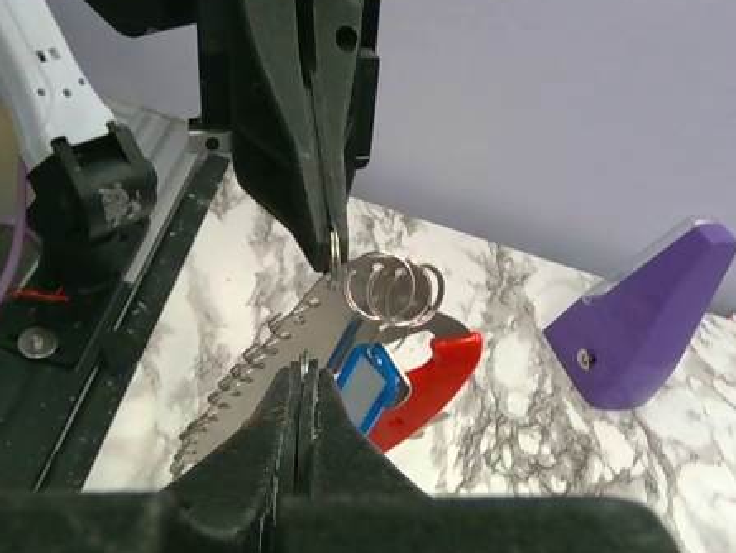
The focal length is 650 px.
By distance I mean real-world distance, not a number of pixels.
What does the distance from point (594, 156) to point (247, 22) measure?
2.108ft

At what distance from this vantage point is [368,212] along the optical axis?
78.6cm

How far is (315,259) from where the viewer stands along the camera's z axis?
22.2 cm

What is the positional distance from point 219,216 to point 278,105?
49.1 cm

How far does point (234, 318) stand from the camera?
60.1 cm

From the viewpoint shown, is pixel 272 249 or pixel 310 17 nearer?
pixel 310 17

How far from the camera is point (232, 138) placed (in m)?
0.263

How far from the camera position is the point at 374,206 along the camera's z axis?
2.617 ft

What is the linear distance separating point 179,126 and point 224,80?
566mm

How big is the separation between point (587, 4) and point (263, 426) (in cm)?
68.6

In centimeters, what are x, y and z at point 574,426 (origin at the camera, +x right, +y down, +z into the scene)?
(20.2, 14.7, 64.4)

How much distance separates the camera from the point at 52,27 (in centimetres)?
46.5

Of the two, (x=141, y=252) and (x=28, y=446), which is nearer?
(x=28, y=446)

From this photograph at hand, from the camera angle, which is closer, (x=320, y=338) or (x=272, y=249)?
(x=320, y=338)

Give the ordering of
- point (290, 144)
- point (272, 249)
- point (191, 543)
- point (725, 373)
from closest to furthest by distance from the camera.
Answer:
point (191, 543) < point (290, 144) < point (272, 249) < point (725, 373)

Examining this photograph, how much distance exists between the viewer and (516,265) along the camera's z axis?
805mm

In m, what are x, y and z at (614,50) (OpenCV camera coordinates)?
(0.258, -0.237, 0.702)

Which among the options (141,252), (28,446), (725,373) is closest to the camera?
(28,446)

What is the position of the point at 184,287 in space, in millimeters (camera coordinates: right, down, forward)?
(-175, 10, 608)

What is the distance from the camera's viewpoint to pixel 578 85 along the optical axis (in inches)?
28.72

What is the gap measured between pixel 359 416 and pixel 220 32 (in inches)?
5.94

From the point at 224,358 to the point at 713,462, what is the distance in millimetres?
505

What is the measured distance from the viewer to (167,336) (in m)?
0.561
